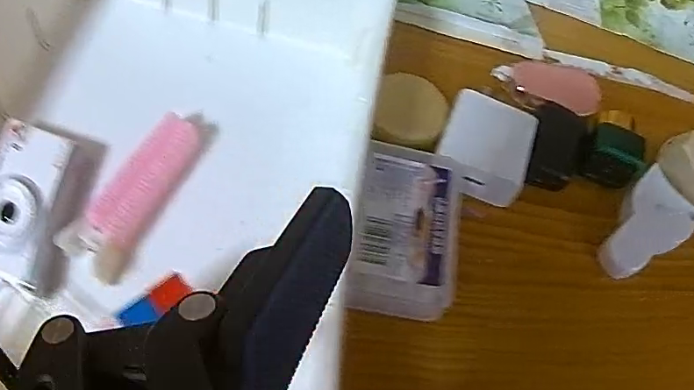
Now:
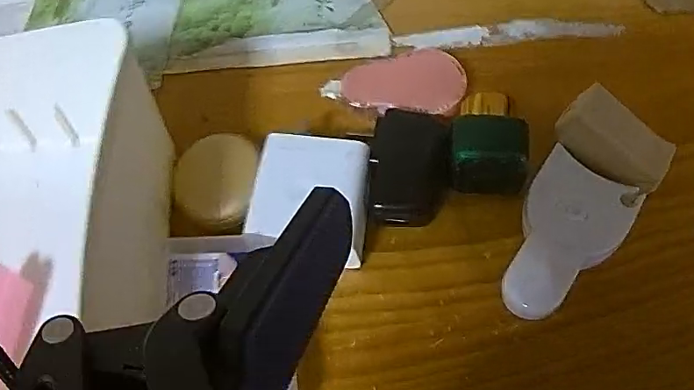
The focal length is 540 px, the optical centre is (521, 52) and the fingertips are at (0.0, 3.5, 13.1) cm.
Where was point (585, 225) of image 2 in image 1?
[666, 223]
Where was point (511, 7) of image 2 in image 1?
[628, 56]
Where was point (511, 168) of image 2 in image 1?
[628, 169]
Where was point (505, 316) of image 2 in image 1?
[597, 271]
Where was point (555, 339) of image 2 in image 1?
[627, 296]
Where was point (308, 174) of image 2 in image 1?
[495, 128]
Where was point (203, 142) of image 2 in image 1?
[396, 76]
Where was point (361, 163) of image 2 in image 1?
[533, 133]
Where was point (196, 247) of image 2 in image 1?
[397, 153]
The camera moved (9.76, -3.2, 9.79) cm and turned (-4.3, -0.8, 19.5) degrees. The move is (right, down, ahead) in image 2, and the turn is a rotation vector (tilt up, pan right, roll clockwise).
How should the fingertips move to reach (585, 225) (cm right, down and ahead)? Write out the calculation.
Same point in image 1: (666, 223)
Lens distortion: too large to triangulate
Estimated depth: about 24.4 cm
Right of the camera: about 3.0 cm
Down from the camera: about 8.2 cm
Offset = (right, down, depth) - fingertips = (3.0, 8.2, 24.4) - (0.0, 3.5, 13.1) = (3.0, 4.7, 11.3) cm
Is that point where the fingertips would close? no
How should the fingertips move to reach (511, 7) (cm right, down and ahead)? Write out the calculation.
Same point in image 1: (628, 56)
Lens distortion: small
Without the rotation = (628, 56) rotated by (4.3, 0.8, -19.5) degrees = (625, -21)
Disparity in x = 625 - 511 = 114 px
Pixels from centre = 625 - 521 = 104 px
Depth = (focal length * move right - pixels from centre * move ahead) / disparity = (540 * 9.76 - 104 * 9.79) / 114 = (5270.4 - 1018.16) / 114 = 4252.24 / 114 = 37.3 cm
Right of the camera = (x - centre x) * depth / focal length = (511 - 521) * 37.3 / 540 = -0.7 cm
Down from the camera = (y - centre y) * depth / focal length = (7 - 52) * 37.3 / 540 = -3.1 cm
Offset = (right, down, depth) - fingertips = (-0.7, -3.1, 37.3) - (0.0, 3.5, 13.1) = (-0.7, -6.6, 24.2) cm
Is that point where the fingertips would close? no
